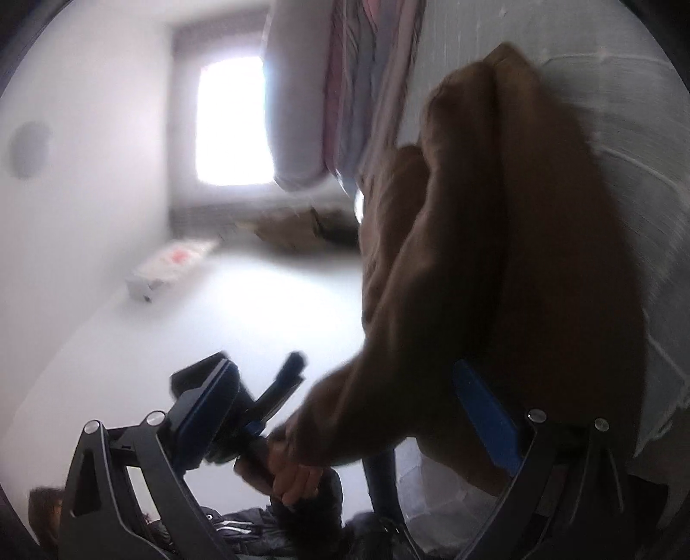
Out of point (429, 390) and point (309, 295), which is closer in?
Answer:
Point (429, 390), I think.
Of the two, point (389, 374) and point (188, 132), which is closest to the camera?
Answer:
Point (389, 374) is in front.
Would you say point (293, 290) lies more than 5 m from where the camera is? Yes or no?
Answer:
no
From the camera, how far is point (150, 238)?
Answer:
It's 2.29 m away.
Where along the depth axis is point (202, 142), counting from the camera?
Answer:
Roughly 2.28 m.
how far between point (202, 142) and point (188, 132)
Answer:
roughly 0.24 m
